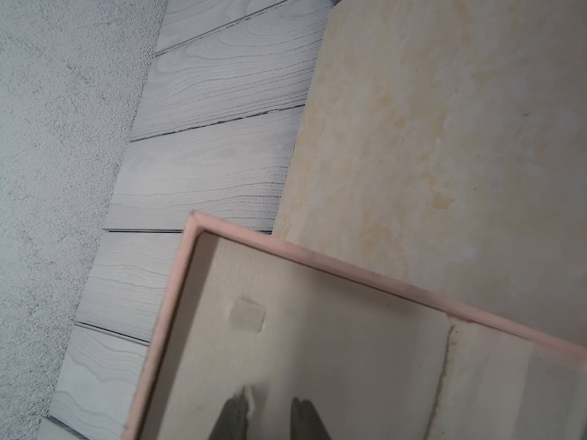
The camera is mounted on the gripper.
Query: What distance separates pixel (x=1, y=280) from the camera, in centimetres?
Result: approx. 34.6 cm
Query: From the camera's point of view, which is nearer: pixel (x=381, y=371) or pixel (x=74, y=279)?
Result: pixel (x=381, y=371)
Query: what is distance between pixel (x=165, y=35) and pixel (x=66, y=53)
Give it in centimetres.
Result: approx. 15.7 cm
